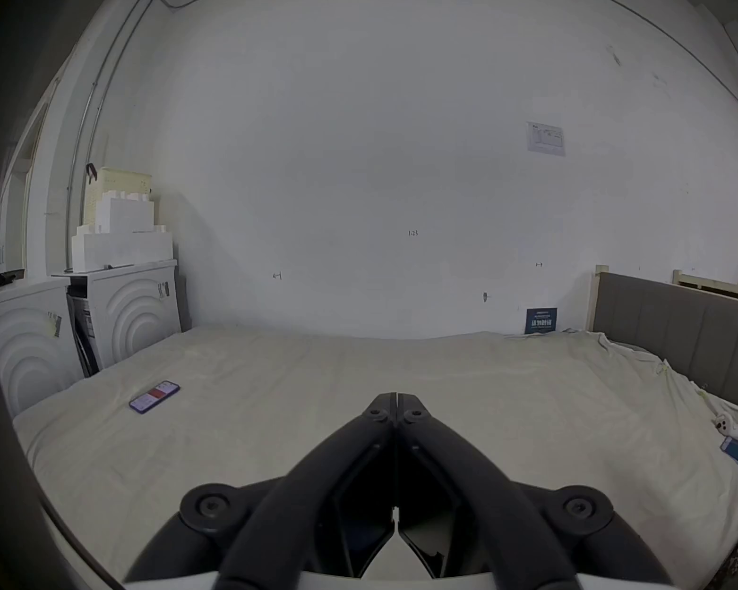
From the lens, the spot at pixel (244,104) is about 111.5 centimetres away.
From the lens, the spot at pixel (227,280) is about 130.7 centimetres away.
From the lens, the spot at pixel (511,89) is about 93.7 centimetres away.
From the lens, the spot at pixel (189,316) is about 138.5 centimetres away.
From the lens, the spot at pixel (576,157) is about 95.8 centimetres away.
